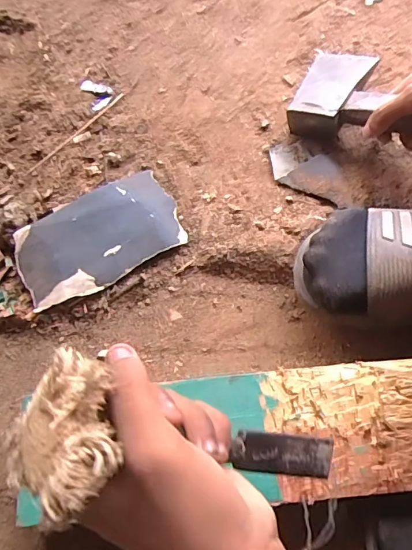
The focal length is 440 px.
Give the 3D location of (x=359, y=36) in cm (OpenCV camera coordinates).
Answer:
(18.6, -28.8, 52.7)

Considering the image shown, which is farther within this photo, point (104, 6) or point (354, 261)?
point (104, 6)

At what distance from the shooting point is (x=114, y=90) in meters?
0.512

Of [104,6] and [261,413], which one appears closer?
[261,413]

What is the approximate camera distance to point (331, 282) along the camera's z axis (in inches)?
14.62

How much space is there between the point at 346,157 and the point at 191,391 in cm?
30.3

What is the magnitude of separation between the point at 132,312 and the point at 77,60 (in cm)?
32.6

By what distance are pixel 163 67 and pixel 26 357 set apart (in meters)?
0.360

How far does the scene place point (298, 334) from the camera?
0.407 metres

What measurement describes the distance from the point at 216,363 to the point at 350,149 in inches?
10.77

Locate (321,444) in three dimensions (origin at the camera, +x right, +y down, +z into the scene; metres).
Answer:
(0.076, 0.111, 0.286)

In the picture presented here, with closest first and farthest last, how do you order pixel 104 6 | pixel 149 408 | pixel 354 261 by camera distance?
1. pixel 149 408
2. pixel 354 261
3. pixel 104 6

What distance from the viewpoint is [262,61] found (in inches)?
20.46

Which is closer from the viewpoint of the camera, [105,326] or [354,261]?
[354,261]

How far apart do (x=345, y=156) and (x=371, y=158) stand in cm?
2.8

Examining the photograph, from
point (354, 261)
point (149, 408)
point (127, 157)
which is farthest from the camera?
point (127, 157)

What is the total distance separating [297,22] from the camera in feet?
1.766

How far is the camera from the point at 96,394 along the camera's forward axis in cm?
17.6

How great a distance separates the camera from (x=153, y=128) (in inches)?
19.31

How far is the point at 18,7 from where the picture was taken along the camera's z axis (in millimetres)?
554

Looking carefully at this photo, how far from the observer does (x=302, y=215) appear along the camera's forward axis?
17.30 inches

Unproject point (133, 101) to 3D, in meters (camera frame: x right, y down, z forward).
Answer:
(-0.085, -0.200, 0.504)

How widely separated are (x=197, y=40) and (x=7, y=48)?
0.233 meters
